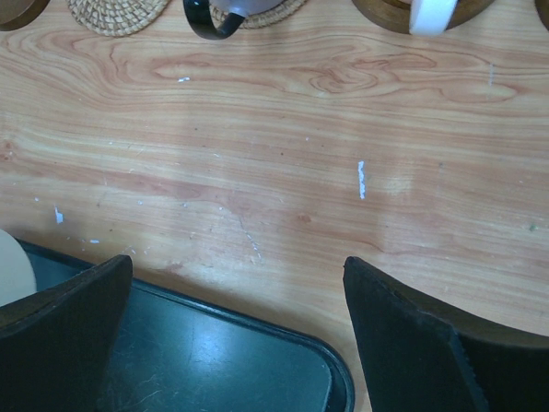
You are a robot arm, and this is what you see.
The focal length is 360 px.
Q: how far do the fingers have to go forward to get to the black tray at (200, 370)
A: 0.8 centimetres.
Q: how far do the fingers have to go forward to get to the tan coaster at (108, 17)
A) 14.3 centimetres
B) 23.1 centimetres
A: B) 23.1 centimetres
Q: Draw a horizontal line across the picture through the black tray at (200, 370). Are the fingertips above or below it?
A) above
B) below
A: A) above
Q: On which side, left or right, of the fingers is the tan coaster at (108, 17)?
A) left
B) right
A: A) left
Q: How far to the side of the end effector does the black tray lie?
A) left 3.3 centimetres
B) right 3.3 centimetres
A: A) left 3.3 centimetres
